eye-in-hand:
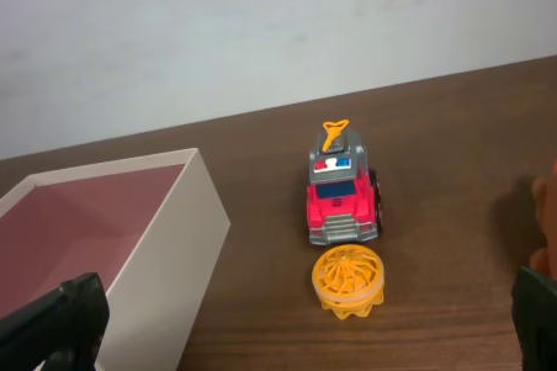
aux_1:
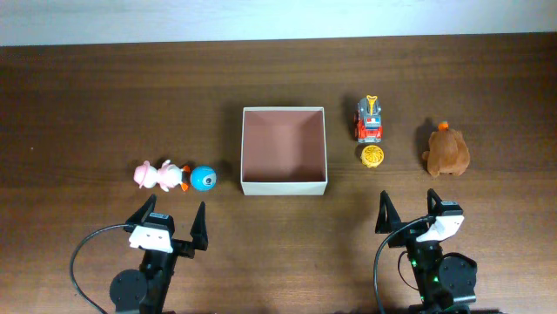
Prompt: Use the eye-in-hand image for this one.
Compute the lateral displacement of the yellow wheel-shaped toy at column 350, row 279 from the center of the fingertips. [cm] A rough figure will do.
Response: It's 4cm to the right.

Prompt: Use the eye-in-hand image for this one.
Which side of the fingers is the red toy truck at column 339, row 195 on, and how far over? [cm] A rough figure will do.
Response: Just about 3cm to the right.

